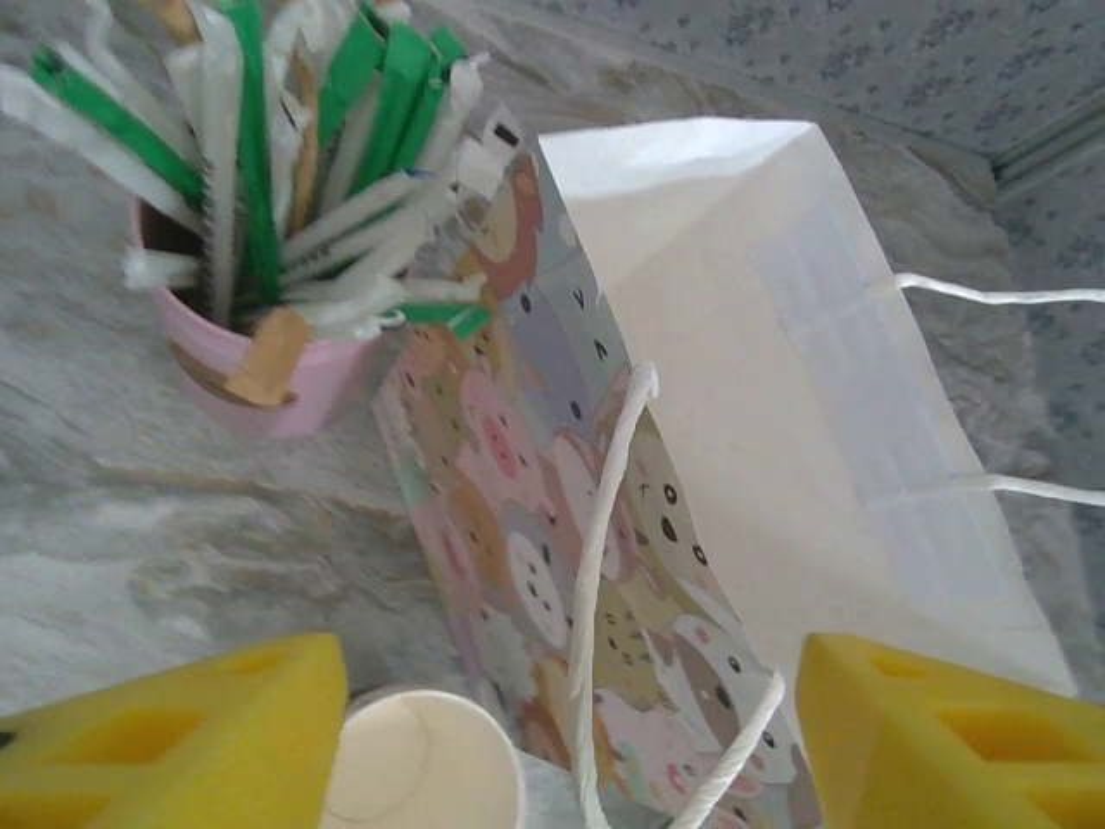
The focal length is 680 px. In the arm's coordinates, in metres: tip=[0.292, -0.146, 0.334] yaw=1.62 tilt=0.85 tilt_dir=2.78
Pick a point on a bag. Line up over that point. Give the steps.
Bag: pixel (726, 398)
Spot straight below the gripper: (330, 644)
Gap right in the picture ~ 0.140 m
Gap up in the picture ~ 0.104 m
Picture right, in the arm's axes = (cos(yaw), sin(yaw)) = (cos(1.62), sin(1.62)) = (-0.049, 0.999)
Picture up, in the arm's axes = (-sin(yaw), cos(yaw)) = (-0.999, -0.049)
Move = gap right * picture right + gap up * picture up = 0.140 * (-0.049, 0.999) + 0.104 * (-0.999, -0.049) = (-0.111, 0.135) m
Target = tip + move = (0.292, -0.146) + (-0.111, 0.135) = (0.181, -0.011) m
Length of the move = sqrt((-0.111)**2 + 0.135**2) = 0.175 m
Already lined up (within 0.02 m)? 0.175 >= 0.02, so no
